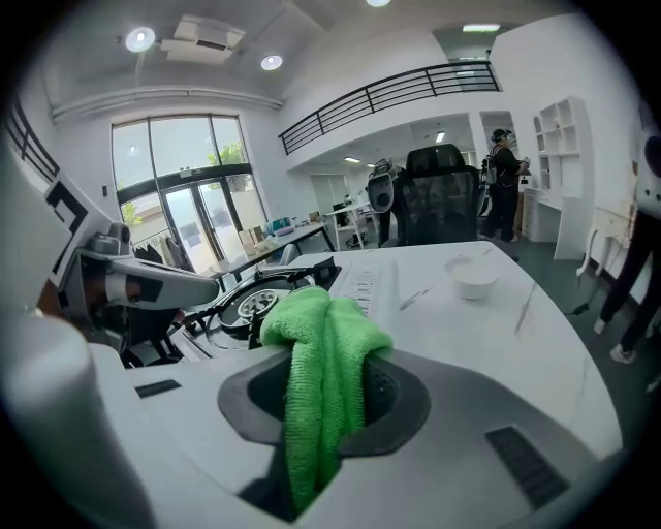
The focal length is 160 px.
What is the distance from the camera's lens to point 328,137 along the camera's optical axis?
3.504m

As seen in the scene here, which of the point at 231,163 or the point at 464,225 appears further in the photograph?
the point at 231,163

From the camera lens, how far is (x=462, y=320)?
191mm

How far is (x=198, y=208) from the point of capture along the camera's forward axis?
2.933 meters

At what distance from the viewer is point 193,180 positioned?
2686 millimetres

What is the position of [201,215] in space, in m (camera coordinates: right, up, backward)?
(-3.046, 1.134, -3.006)

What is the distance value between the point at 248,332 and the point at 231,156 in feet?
16.773

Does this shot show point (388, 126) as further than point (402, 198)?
Yes

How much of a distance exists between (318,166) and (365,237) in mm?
3832

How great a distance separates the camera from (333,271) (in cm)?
26.6

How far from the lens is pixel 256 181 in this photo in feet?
12.869

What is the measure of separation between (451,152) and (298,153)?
4769mm

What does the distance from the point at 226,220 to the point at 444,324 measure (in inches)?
179.03

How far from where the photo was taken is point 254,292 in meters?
0.263

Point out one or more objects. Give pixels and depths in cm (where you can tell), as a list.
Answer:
- small white bowl [473, 277]: 24.0 cm
- green cloth [320, 331]

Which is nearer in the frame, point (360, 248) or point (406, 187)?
point (406, 187)

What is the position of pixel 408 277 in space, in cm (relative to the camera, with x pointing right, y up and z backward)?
(18.0, -3.3, -33.3)

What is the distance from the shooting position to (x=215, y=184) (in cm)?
318.2
